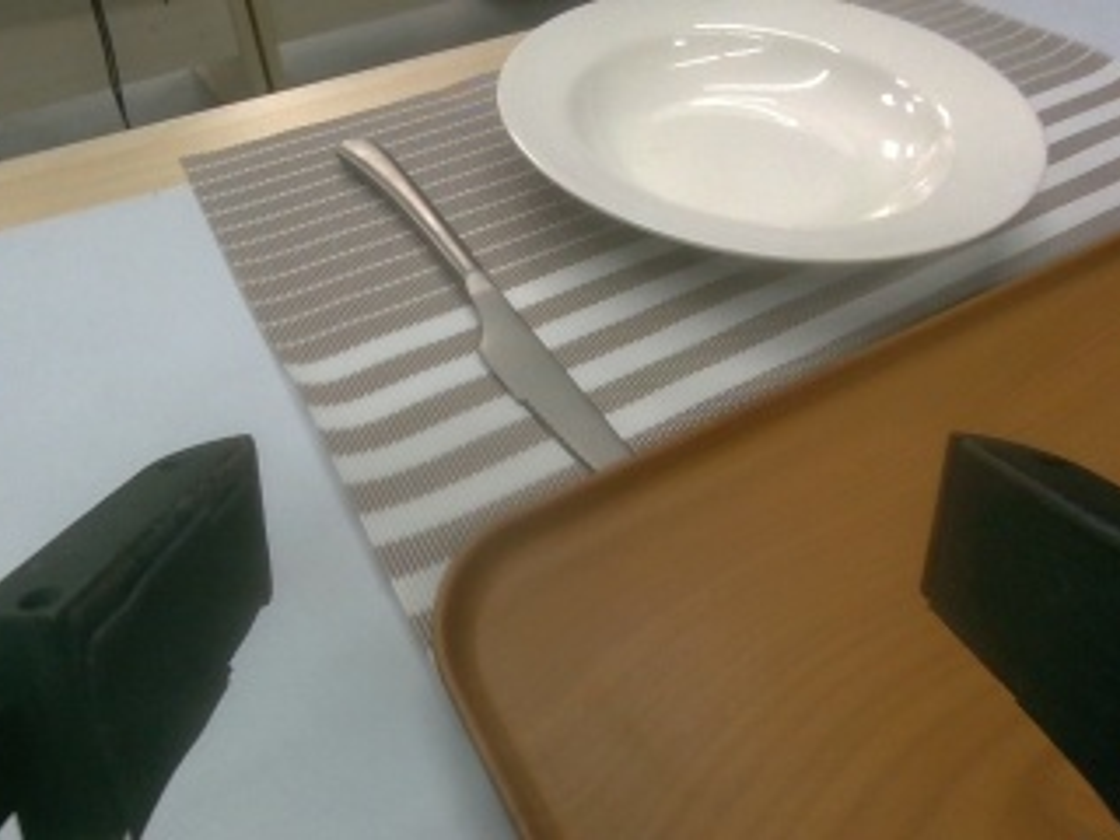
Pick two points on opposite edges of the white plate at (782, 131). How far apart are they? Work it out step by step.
True size: about 20.2 cm
Edges: (509, 131), (1041, 131)
Size in the image = 1041 - 509 = 532 px
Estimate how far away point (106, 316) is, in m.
0.269
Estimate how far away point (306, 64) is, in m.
1.396
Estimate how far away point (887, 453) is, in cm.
22.6
